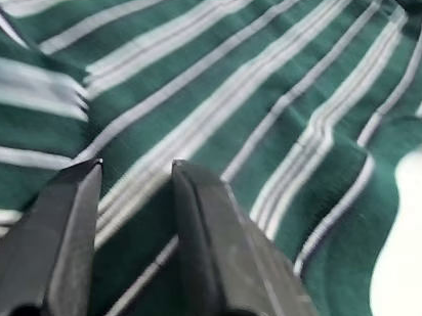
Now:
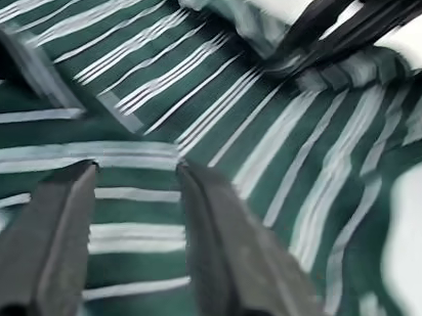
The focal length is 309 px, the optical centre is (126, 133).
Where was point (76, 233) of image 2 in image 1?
on the gripper
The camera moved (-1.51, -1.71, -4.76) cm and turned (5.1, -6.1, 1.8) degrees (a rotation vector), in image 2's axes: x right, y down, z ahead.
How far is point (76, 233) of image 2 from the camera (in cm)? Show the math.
In image 1: it moves with the camera, so can't triangulate
Estimated depth ≈ 6.8 cm
